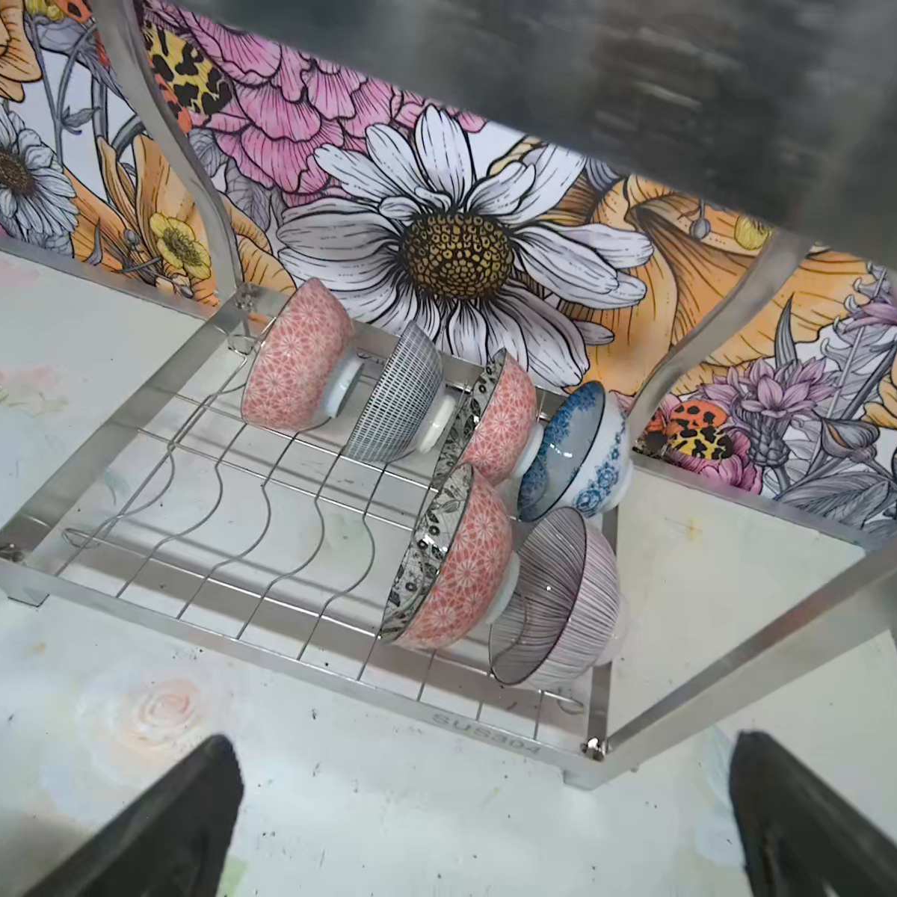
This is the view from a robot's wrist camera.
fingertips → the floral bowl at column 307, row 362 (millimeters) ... 307
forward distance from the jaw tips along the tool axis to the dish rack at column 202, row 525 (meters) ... 0.268
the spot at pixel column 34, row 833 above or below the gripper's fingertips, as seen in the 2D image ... below
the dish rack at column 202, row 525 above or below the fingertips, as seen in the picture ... above
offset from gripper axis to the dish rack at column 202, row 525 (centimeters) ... left by 21.2, down by 11.8
